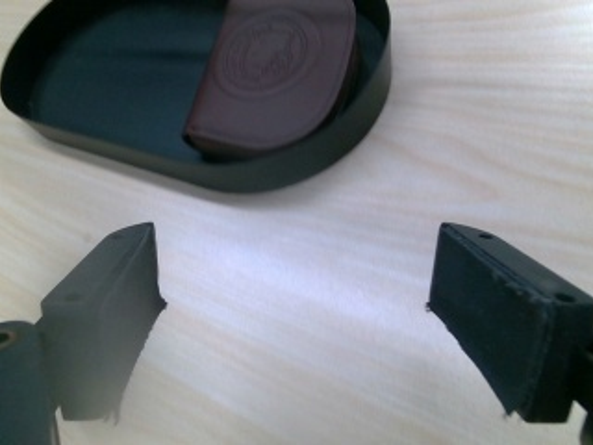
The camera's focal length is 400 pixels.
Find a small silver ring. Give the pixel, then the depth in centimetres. The camera can't see the small silver ring from here.
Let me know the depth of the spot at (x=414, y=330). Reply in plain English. The distance from the camera to the spot at (x=414, y=330) is 17.2 cm.
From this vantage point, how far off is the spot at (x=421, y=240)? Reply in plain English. The z-distance from the camera to the spot at (x=421, y=240) is 18.7 cm.
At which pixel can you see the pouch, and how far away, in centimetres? (x=275, y=69), 21.3 cm
